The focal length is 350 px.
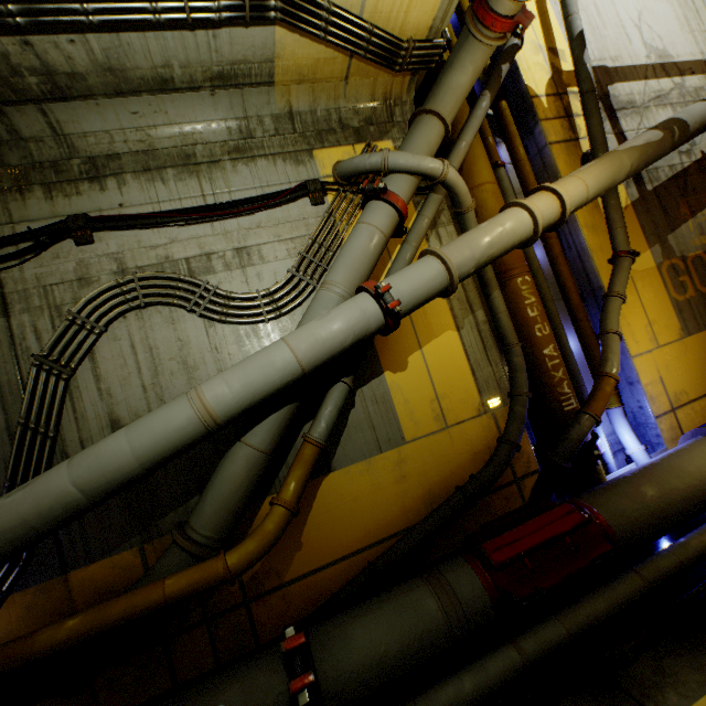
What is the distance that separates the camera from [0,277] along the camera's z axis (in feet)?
13.5

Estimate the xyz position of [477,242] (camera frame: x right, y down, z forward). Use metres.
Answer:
(1.47, -1.32, 4.20)

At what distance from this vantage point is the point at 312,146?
17.3ft

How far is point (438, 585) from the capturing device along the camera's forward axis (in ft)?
11.8

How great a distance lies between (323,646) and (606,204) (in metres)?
7.46

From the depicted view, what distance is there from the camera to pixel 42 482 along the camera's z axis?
115 inches

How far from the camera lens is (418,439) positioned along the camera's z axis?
4.92 m

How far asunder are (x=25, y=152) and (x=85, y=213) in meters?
1.03

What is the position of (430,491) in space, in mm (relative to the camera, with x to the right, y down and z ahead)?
(1067, 1900, 4844)

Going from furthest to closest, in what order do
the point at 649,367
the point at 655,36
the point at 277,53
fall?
1. the point at 655,36
2. the point at 649,367
3. the point at 277,53

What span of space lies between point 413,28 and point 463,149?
5.41 feet

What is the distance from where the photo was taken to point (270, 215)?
4953 mm

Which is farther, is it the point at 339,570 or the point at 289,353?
the point at 339,570

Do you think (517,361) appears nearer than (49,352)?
No

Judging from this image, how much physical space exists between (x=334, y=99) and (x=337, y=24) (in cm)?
112

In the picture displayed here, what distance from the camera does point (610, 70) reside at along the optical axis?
701cm

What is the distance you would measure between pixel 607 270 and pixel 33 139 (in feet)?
28.4

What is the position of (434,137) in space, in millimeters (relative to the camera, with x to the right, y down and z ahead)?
(1130, -3005, 4918)

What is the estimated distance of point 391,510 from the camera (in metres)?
4.68

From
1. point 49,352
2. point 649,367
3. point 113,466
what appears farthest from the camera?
point 649,367

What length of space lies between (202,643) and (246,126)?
6598mm

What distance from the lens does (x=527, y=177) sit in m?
6.18

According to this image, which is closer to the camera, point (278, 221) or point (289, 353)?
point (289, 353)
